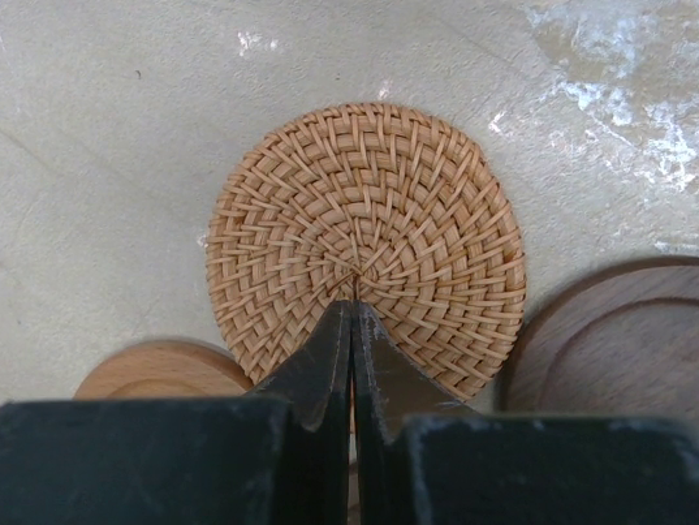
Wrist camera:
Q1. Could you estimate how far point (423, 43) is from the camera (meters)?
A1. roughly 0.14 meters

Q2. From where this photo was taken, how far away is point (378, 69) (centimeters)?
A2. roughly 15 centimeters

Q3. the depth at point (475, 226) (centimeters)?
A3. roughly 14 centimeters

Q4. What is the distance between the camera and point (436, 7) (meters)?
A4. roughly 0.14 meters

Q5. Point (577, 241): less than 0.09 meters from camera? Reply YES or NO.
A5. NO

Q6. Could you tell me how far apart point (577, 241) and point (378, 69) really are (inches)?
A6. roughly 3 inches

